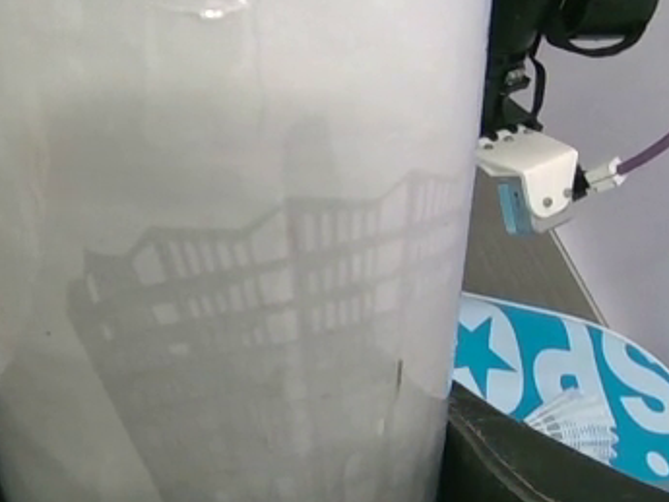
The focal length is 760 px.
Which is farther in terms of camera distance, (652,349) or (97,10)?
(652,349)

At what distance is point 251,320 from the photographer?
0.071 meters

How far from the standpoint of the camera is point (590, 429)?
0.615 m

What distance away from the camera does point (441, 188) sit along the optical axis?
0.264ft

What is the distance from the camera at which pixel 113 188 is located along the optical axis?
64mm

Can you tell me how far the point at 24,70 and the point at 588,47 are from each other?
52.7 centimetres

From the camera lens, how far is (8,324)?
0.073 meters

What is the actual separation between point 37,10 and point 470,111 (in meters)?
0.045

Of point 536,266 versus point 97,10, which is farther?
point 536,266

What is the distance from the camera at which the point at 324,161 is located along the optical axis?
69 millimetres

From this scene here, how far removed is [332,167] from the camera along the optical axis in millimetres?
69

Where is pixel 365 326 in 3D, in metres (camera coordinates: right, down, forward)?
(0.003, 0.008, 0.078)

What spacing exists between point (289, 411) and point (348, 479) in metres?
0.013

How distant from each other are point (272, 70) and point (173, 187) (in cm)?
1.3

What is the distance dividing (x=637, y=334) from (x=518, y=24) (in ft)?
1.287

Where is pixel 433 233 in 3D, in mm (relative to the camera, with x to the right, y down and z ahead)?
(10, -2, 82)

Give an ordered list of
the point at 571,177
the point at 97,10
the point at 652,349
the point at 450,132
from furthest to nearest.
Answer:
the point at 652,349
the point at 571,177
the point at 450,132
the point at 97,10

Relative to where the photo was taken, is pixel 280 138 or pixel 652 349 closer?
pixel 280 138

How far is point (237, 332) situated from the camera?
0.071 m

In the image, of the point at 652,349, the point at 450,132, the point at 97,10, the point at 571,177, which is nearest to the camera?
the point at 97,10

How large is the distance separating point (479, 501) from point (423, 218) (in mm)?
39

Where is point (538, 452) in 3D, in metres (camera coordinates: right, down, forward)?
(0.025, 0.025, 0.096)

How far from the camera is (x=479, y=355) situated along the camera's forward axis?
60.3 cm
